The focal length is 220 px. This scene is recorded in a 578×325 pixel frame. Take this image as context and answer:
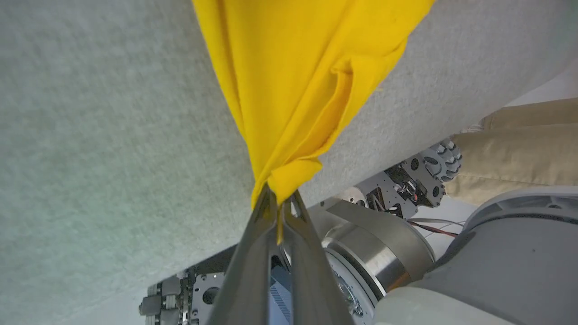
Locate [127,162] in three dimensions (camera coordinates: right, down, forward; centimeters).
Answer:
(-5.0, 0.2, 6.8)

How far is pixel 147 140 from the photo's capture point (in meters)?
0.068

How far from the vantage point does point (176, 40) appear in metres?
0.062

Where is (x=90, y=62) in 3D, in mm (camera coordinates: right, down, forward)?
(-50, -24, 55)

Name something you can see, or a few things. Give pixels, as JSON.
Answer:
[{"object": "garment", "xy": [298, 81]}]

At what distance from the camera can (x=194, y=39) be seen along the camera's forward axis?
6.4 cm

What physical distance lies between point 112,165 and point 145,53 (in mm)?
35

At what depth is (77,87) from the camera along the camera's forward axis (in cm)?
5.5

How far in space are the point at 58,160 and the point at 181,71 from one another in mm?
42

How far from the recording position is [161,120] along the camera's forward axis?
69 mm

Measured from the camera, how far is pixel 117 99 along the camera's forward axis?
0.199ft

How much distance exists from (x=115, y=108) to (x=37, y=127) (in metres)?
0.018

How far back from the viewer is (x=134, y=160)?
0.225ft

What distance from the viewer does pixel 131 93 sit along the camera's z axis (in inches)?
2.43

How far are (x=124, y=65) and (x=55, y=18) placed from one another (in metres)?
0.017
